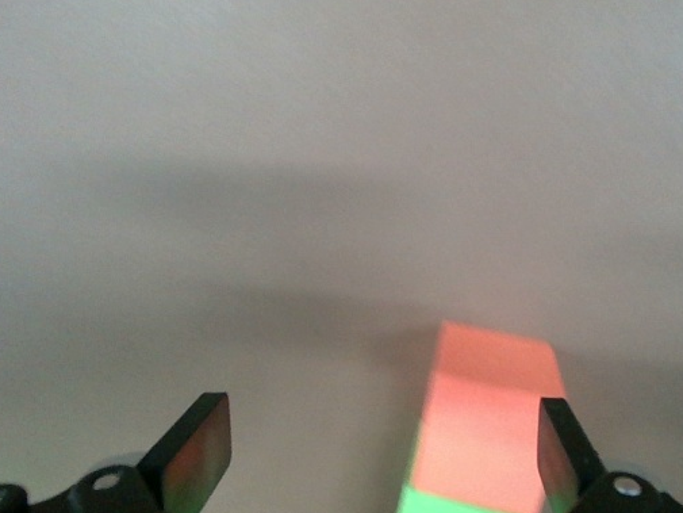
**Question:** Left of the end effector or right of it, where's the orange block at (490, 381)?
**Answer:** right

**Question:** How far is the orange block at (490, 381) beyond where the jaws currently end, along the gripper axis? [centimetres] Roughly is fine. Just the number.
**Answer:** 6

